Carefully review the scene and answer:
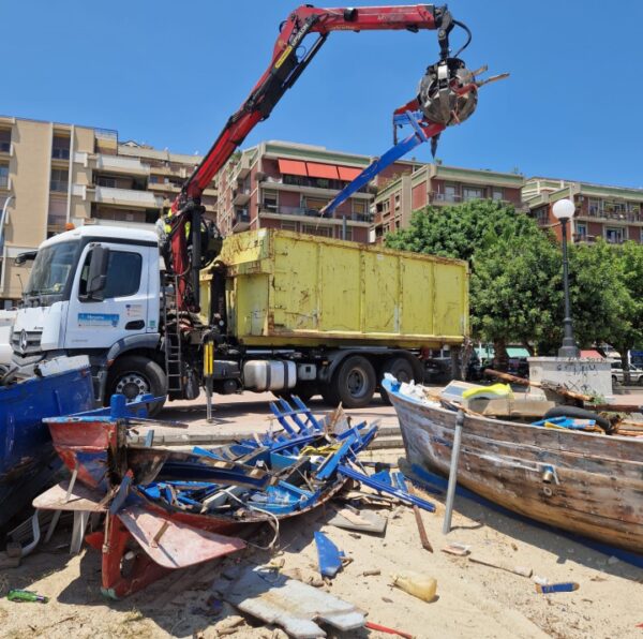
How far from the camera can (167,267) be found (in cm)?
930

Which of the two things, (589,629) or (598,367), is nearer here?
(589,629)

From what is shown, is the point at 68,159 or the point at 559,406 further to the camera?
the point at 68,159

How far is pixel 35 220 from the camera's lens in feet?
134

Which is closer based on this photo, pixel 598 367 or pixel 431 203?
pixel 598 367

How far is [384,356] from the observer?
37.1 ft

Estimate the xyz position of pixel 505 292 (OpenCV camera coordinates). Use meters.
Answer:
(6.09, -0.90, 17.56)

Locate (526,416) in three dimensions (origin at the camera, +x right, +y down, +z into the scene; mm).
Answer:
(1877, 887, 4852)

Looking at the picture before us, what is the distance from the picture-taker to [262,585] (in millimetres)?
3227

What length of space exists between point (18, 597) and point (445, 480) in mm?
3820

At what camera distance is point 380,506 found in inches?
192

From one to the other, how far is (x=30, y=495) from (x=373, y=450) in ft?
13.8

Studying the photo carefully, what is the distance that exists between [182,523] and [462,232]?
23.6 m

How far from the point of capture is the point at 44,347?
7527 mm

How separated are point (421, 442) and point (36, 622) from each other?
3.66m

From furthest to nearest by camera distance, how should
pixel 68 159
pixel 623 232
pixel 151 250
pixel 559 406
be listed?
pixel 623 232
pixel 68 159
pixel 151 250
pixel 559 406

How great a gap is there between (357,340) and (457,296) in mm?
3151

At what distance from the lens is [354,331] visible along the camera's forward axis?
1075 cm

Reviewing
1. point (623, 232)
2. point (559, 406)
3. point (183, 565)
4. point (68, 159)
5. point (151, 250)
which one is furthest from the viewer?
point (623, 232)

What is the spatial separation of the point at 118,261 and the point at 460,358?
26.6 ft

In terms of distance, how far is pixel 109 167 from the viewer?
44125 millimetres

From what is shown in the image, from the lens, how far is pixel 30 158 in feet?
135

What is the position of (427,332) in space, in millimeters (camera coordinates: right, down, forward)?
(2365, 300, 11883)
